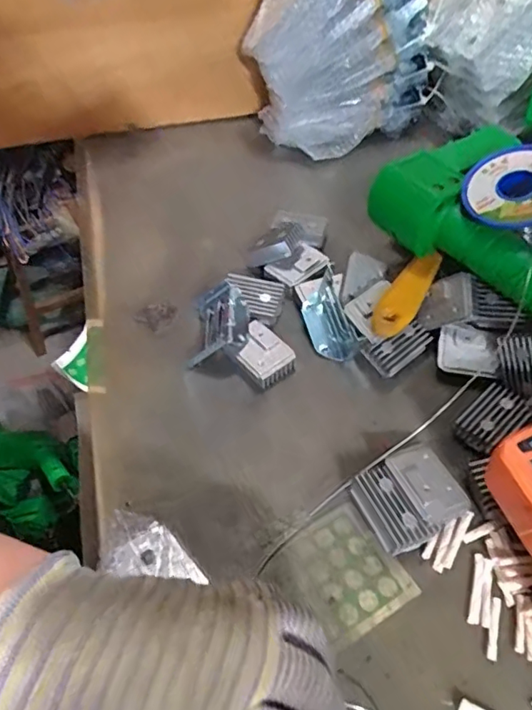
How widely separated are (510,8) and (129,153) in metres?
0.361

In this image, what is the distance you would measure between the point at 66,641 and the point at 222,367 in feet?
0.659

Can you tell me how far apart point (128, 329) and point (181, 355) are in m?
0.051

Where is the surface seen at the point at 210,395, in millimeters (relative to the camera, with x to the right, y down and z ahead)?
(-37, 27, 366)

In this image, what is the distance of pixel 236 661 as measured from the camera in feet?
0.658

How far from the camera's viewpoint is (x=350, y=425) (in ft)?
1.154

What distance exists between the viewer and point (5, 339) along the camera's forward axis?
1.354 m

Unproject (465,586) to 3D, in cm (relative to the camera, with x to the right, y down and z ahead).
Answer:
(10.6, 12.3, 29.0)

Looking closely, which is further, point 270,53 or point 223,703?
point 270,53

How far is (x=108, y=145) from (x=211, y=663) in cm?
49.7

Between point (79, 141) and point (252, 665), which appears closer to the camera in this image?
point (252, 665)

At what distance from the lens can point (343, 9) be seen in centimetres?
47.9

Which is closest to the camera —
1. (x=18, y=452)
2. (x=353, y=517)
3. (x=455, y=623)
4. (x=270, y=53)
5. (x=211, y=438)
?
(x=455, y=623)

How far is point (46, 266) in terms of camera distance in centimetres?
149.0

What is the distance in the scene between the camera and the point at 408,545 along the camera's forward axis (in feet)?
0.950

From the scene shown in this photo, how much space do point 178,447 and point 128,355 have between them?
87 millimetres

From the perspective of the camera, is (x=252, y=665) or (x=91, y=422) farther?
(x=91, y=422)

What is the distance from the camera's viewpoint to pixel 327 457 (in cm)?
33.7

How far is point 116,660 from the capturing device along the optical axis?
0.636 feet

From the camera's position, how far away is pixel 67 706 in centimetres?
19.0

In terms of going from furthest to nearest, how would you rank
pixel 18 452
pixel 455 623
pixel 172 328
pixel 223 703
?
1. pixel 18 452
2. pixel 172 328
3. pixel 455 623
4. pixel 223 703

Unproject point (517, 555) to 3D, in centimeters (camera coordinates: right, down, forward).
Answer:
(13.5, 10.7, 29.3)

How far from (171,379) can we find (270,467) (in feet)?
0.312
